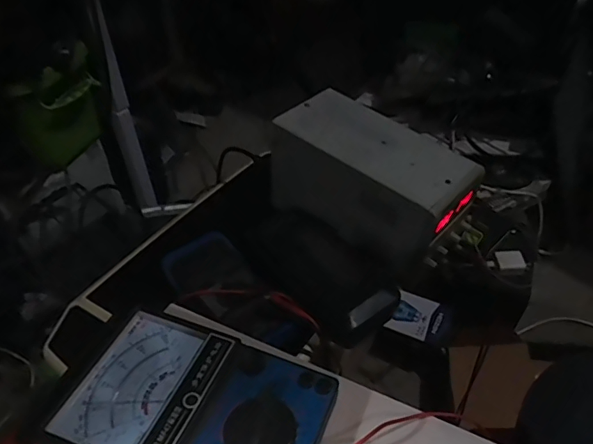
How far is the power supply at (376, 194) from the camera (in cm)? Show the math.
Edge pixels: (272, 121), (455, 224)
True size ≈ 29.2 cm
Apparent size = sqrt((455 - 272)^2 + (224 - 121)^2) = 210 px
Focal length ≈ 480 px
Depth = focal length * true size / apparent size = 480 * 29.2 / 210 = 66.7 cm
